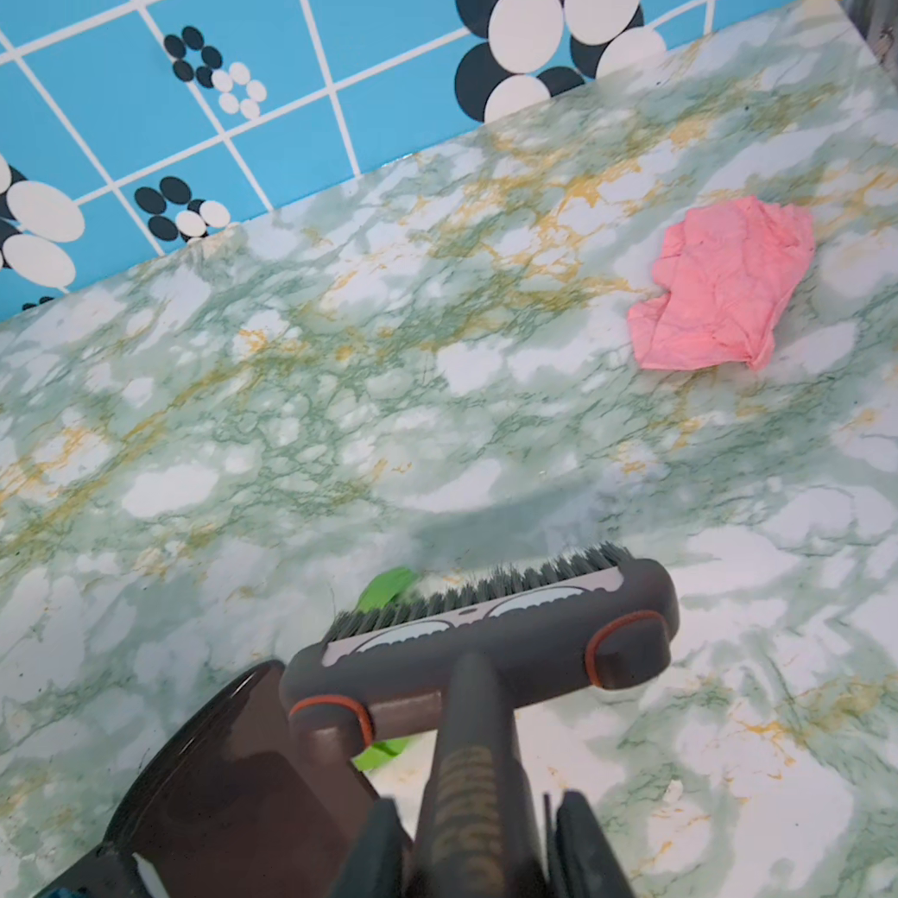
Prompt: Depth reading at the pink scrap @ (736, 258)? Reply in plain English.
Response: The pink scrap @ (736, 258) has a depth from the camera of 331 millimetres.

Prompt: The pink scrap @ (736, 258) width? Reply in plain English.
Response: For the pink scrap @ (736, 258), the width is 78 millimetres.

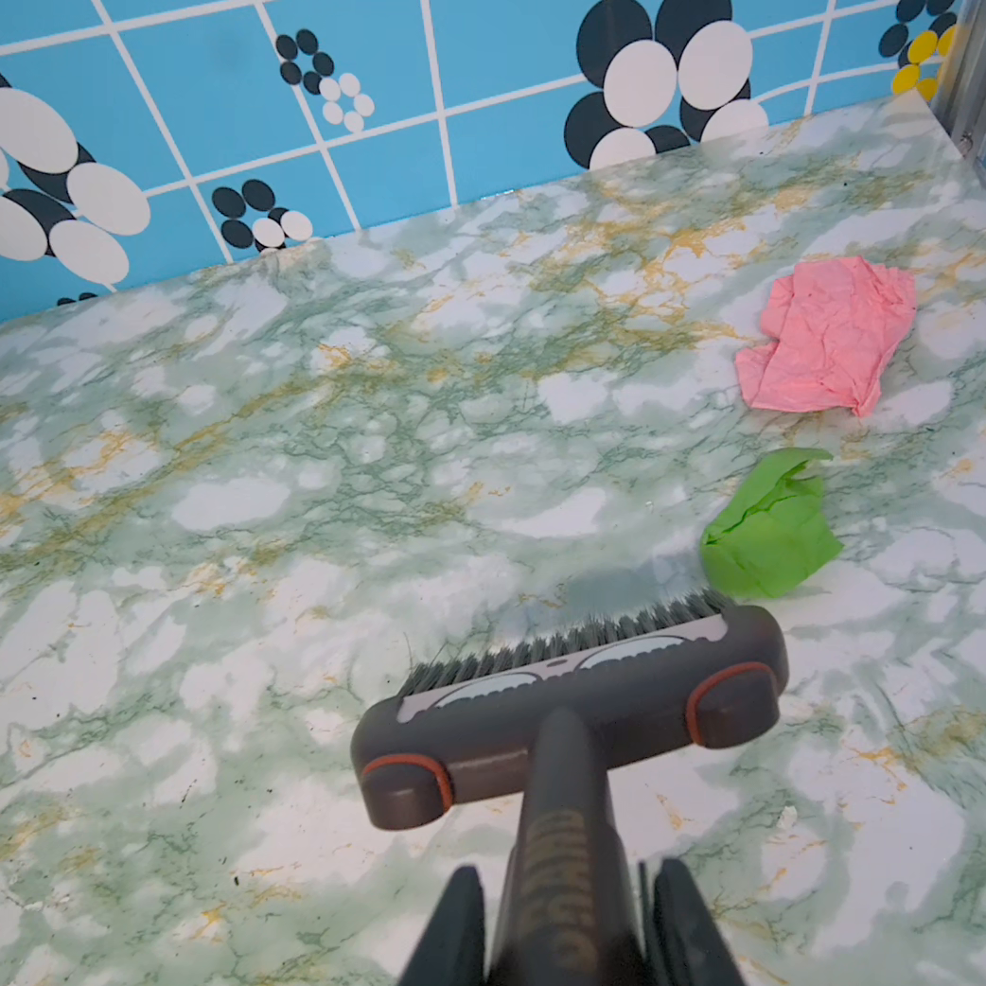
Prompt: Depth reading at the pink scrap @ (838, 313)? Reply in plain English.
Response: The pink scrap @ (838, 313) has a depth from the camera of 379 millimetres.

